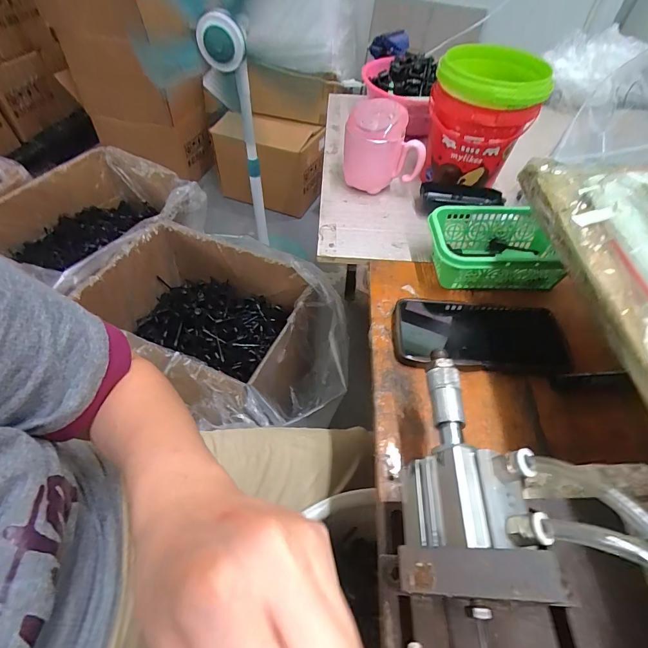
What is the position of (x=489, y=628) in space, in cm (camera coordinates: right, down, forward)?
(9.4, 17.3, 20.6)

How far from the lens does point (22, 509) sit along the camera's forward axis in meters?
0.199

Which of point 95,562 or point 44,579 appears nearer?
point 44,579

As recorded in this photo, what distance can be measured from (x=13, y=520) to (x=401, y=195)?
1.705 ft

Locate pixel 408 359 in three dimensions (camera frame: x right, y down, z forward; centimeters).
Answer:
(8.2, 3.4, 34.9)

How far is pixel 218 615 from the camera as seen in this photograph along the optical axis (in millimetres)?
105

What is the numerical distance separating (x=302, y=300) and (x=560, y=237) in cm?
52.4

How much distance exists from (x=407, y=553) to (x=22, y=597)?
0.675 feet

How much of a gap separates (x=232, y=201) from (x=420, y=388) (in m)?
1.634

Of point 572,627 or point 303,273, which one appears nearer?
point 572,627

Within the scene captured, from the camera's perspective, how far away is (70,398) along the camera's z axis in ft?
0.778

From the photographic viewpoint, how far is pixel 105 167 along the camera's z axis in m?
1.142

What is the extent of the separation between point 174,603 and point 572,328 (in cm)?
43.7

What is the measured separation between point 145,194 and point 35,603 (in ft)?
3.881

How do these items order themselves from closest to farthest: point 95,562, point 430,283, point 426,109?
1. point 95,562
2. point 430,283
3. point 426,109

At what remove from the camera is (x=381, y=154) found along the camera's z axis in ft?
1.546

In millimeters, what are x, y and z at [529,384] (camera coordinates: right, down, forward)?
(193, 57, 341)

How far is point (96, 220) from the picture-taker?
1093 millimetres

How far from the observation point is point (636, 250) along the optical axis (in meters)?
0.237

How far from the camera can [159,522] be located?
157mm

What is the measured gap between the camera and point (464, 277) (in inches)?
15.68

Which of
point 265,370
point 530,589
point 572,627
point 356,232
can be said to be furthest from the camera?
point 265,370

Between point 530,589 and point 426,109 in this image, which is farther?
point 426,109
